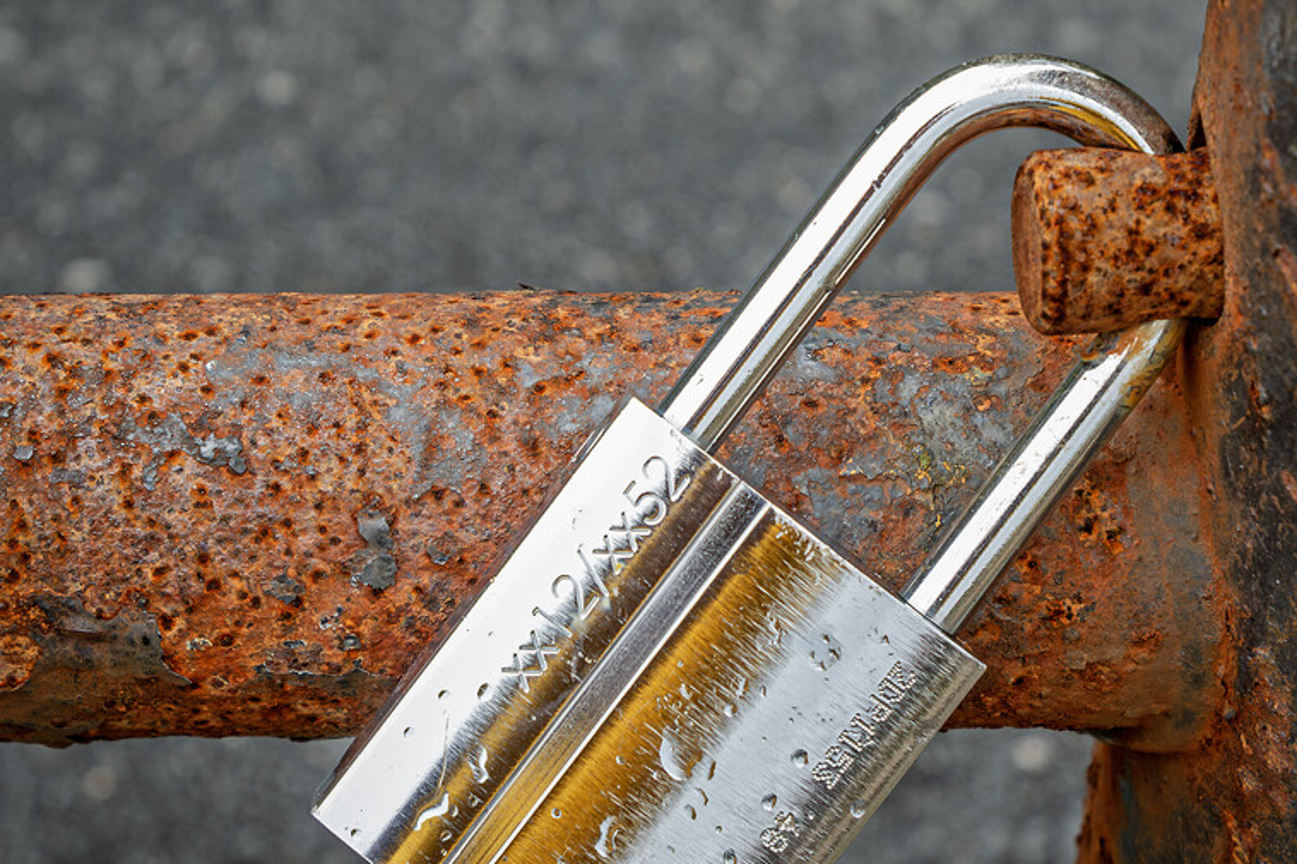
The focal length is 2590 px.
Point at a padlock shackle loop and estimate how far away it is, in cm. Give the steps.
Position in the image: (882, 202)
Edge pixels: (661, 406), (1082, 65)
Span in pixels = √((1082 − 661)² + (406 − 65)²) = 542 px
Real span ≈ 6.2 cm
Depth = focal length × real span / span in pixels = 2590 × 6.2 / 542 = 29.6 cm
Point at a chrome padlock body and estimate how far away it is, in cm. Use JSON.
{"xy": [714, 639], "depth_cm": 29.2}
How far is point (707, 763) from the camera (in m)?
0.293
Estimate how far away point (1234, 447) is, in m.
0.289
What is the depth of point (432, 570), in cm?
29.8
